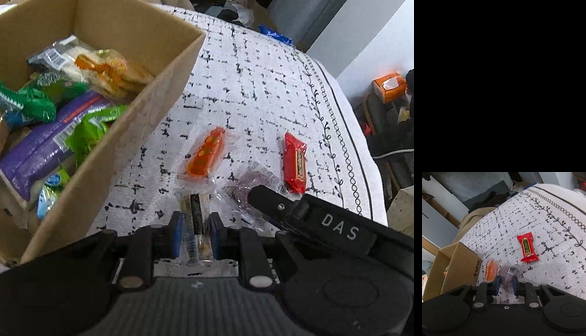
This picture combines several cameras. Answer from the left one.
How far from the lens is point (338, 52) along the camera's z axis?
0.656m

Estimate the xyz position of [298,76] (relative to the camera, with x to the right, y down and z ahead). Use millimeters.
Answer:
(164, -161, 343)

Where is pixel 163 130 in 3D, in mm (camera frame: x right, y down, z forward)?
(-44, -37, 215)

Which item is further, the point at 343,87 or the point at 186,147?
the point at 343,87

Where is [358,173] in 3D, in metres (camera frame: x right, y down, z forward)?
(0.236, 0.010, 0.285)

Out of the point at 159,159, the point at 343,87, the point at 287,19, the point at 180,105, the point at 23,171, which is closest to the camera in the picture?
the point at 23,171

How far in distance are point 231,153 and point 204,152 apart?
35 mm

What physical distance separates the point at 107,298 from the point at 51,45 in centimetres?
24.1

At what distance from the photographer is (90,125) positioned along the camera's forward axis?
130 mm

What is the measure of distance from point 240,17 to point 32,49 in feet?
5.160

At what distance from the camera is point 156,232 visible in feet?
0.321

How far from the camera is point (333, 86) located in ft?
1.252

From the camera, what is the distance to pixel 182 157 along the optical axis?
0.209 meters

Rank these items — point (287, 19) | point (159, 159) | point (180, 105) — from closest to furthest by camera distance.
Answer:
point (159, 159)
point (180, 105)
point (287, 19)

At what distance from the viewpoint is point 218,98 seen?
0.833ft

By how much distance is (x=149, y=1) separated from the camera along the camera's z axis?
468 mm

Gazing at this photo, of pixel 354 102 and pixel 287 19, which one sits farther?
pixel 287 19

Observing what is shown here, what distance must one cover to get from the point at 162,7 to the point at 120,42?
20.8 cm

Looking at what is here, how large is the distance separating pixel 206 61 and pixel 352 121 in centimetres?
29.5

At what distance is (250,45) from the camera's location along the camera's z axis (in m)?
0.333

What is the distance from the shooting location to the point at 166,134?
21.5 centimetres

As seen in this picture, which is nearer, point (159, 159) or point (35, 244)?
point (35, 244)

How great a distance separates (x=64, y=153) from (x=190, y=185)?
0.363ft
